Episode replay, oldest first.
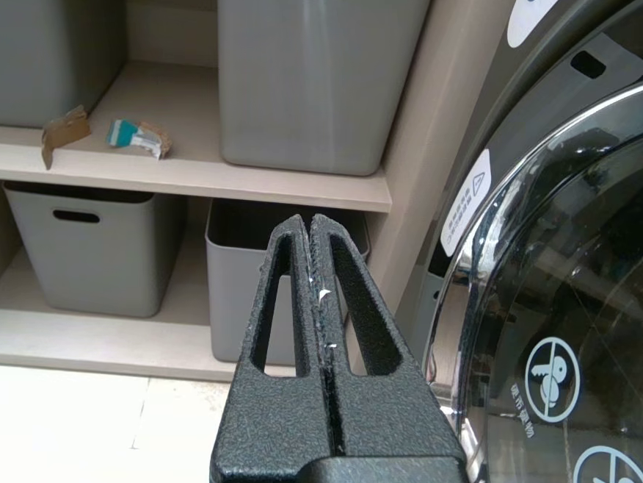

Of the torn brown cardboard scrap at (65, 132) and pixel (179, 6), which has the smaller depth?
The torn brown cardboard scrap at (65, 132) is the nearer one.
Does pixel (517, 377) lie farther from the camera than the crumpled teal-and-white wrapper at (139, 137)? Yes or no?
No.
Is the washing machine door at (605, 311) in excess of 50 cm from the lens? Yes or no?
No.
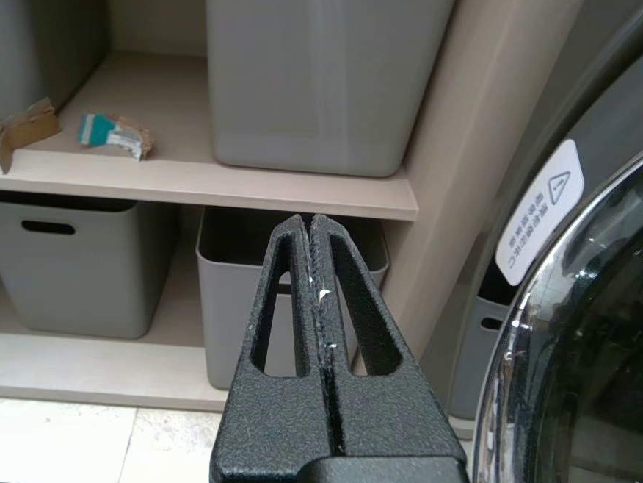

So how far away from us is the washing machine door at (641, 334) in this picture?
Its depth is about 26.3 cm.
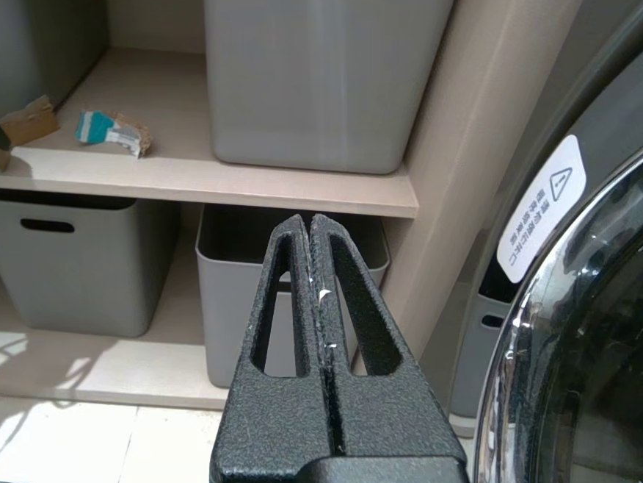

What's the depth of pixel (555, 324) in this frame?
Approximately 31.3 cm.
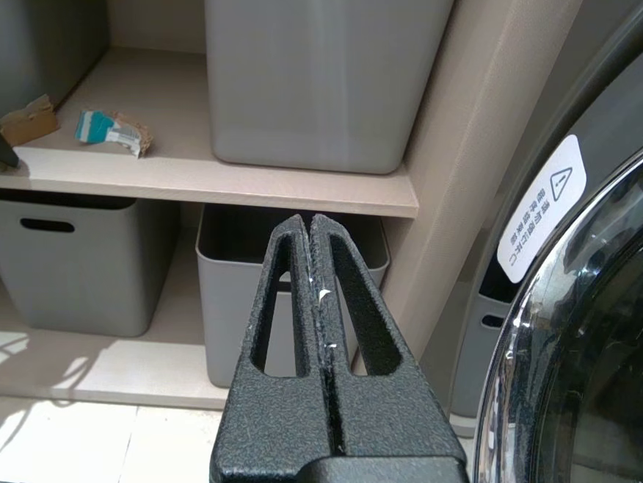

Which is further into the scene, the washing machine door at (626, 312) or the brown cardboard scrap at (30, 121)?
The brown cardboard scrap is farther.
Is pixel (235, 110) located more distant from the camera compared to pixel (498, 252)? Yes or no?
Yes.
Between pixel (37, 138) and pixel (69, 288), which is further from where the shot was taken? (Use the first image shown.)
Pixel (69, 288) is the farther one.
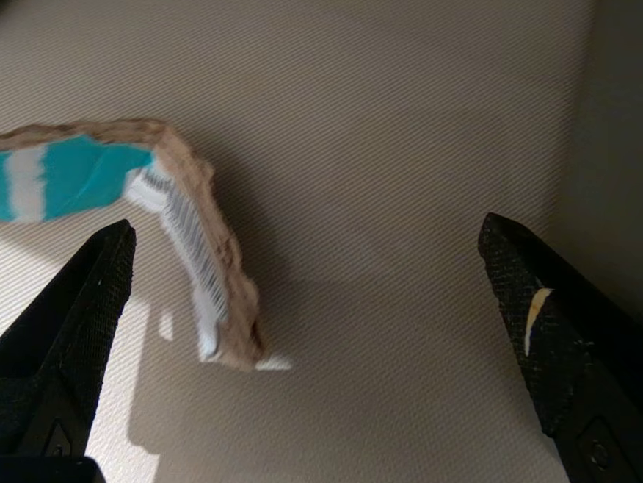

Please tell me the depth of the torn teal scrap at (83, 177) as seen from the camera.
Roughly 15.8 cm.
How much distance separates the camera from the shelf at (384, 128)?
It's 20.5 cm away.
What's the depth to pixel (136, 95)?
I'd estimate 19.3 cm.
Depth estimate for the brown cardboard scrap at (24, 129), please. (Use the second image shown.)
Roughly 56.3 cm.
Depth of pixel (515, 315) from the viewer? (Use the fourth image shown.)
Pixel (515, 315) sits about 34.1 cm away.
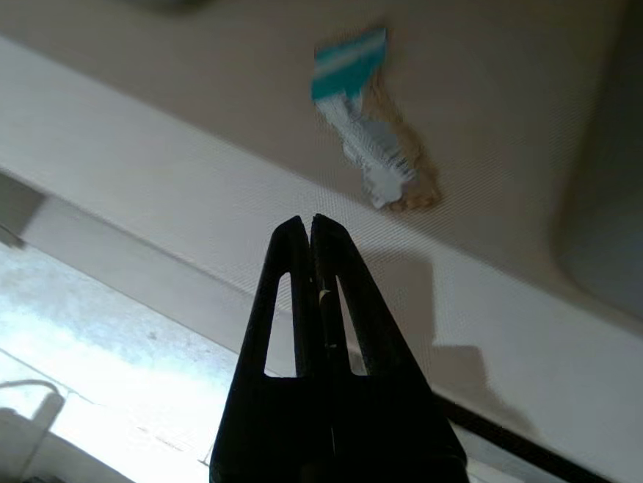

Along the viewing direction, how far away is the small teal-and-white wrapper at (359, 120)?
Depth: 27.8 cm.
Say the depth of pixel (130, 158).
I'd estimate 25.6 cm.
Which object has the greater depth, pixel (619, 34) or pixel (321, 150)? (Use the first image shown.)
Pixel (321, 150), it's more distant.
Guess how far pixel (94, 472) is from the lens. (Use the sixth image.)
I'd estimate 58.4 cm.
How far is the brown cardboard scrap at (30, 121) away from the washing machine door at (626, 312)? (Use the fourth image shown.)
Best guess: 64.4 cm.
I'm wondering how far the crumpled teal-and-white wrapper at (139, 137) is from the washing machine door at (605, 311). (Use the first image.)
Best guess: 64.1 cm.
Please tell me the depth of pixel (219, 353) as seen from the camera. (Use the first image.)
91.6 cm or so.
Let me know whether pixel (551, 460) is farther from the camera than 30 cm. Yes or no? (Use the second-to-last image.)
No.
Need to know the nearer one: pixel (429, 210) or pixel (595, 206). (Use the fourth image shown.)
Pixel (595, 206) is closest.
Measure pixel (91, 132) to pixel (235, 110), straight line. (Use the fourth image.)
Estimated: 19.6 cm.
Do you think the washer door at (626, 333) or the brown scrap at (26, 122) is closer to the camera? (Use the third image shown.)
The washer door is in front.
